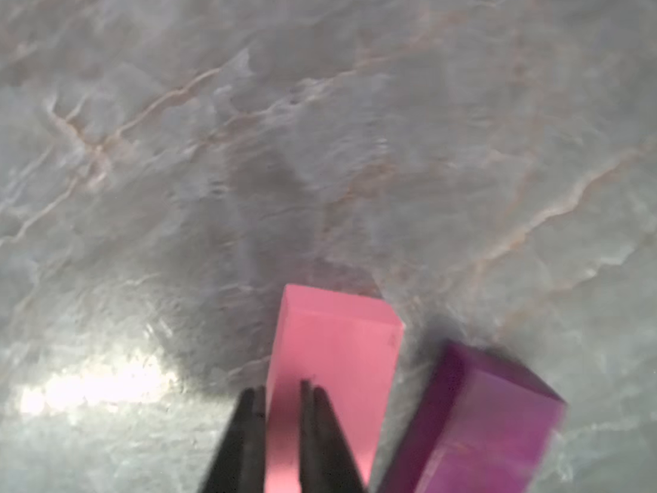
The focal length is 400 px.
(1) need to line the fingers up with the pink block near (353, 347), which way, left or right?
Solution: Right.
(2) gripper axis vs the purple block near (488, 414): inside 3 cm?
Solution: No.
(3) Along the tool's pointing axis, how far past the tip is the pink block near (353, 347)?
Solution: 0.6 cm.
(4) How far is the purple block near (488, 414) beyond where the jaws currently end, along the gripper axis?
Solution: 0.6 cm.
